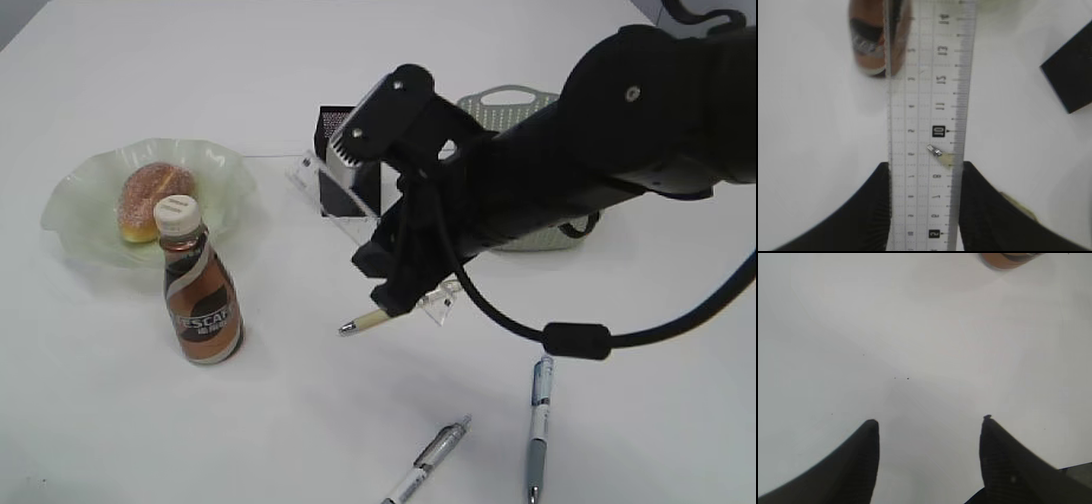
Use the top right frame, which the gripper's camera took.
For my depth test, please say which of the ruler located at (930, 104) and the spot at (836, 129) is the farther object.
the spot at (836, 129)
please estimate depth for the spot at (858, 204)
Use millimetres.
82 millimetres
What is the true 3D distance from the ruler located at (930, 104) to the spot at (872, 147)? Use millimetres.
190 millimetres
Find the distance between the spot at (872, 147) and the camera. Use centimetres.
27.2 centimetres
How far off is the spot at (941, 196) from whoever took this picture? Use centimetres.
10.7 centimetres
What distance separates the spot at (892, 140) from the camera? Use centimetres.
9.9 centimetres
